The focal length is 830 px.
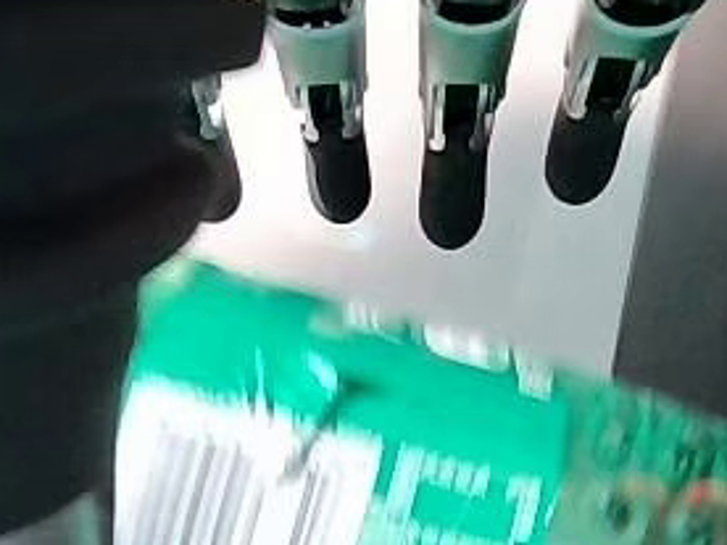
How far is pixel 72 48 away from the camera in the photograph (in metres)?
0.049

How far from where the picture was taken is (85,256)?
0.054 metres

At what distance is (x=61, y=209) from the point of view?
0.176 ft

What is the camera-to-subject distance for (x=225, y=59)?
0.062 meters

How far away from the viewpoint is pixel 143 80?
0.055m

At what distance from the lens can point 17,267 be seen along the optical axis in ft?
0.167

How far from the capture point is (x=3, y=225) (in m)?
0.051
